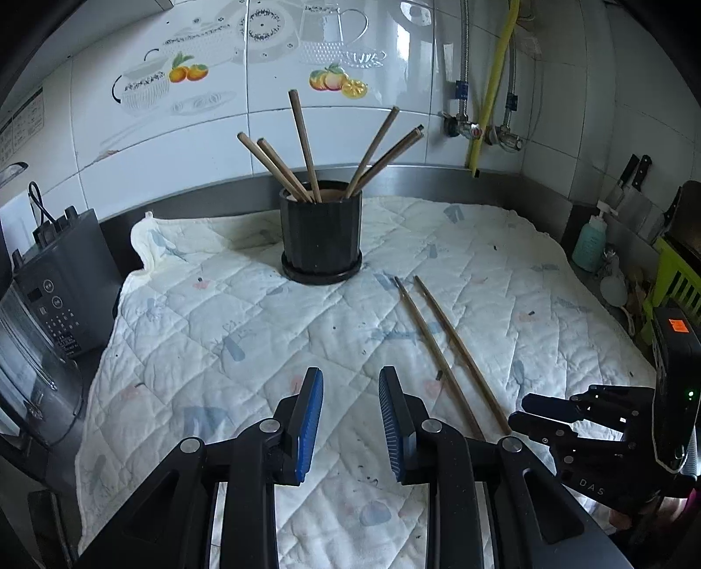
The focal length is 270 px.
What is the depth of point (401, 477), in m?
0.06
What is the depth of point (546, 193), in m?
0.49
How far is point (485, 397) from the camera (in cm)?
21.5
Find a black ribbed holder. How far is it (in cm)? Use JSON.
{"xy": [320, 233], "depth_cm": 30.3}
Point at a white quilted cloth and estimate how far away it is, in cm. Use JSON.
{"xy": [215, 336], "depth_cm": 26.5}
